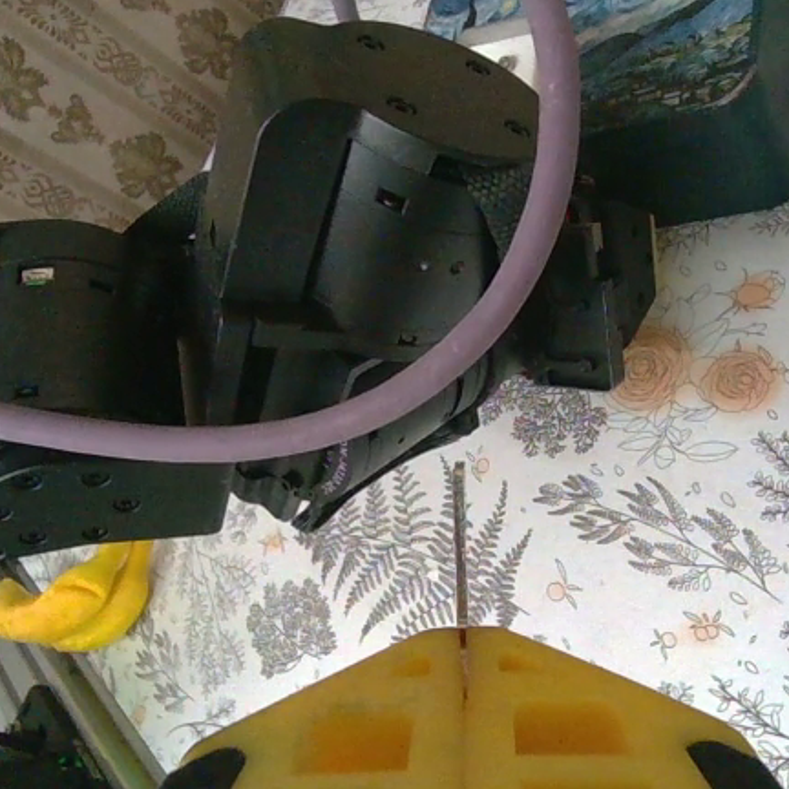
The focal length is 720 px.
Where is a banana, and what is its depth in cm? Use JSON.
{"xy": [123, 609], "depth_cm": 46.6}
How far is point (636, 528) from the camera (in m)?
0.292
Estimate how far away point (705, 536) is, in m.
0.274
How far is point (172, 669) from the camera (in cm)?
44.5
